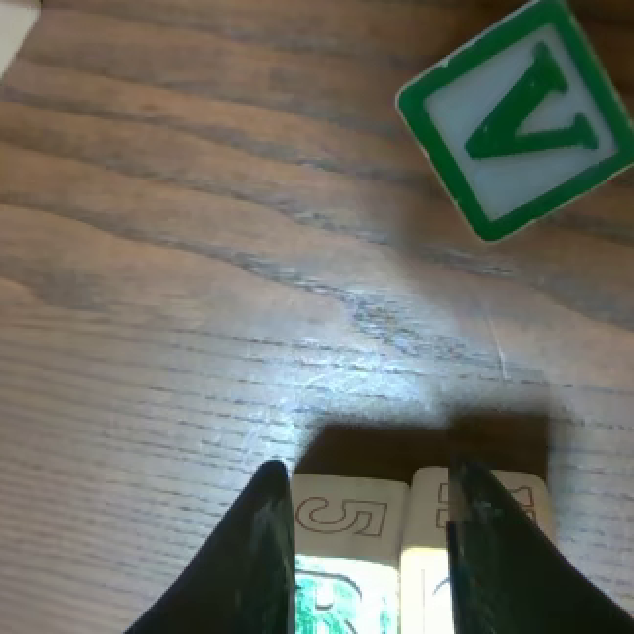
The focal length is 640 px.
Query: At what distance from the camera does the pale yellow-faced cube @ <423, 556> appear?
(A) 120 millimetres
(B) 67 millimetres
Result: A
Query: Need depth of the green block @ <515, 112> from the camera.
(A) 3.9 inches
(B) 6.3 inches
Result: A
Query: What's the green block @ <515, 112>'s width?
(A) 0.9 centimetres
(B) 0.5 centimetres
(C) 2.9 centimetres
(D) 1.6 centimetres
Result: C
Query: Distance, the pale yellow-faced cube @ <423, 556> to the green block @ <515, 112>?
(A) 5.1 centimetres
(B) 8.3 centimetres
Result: B
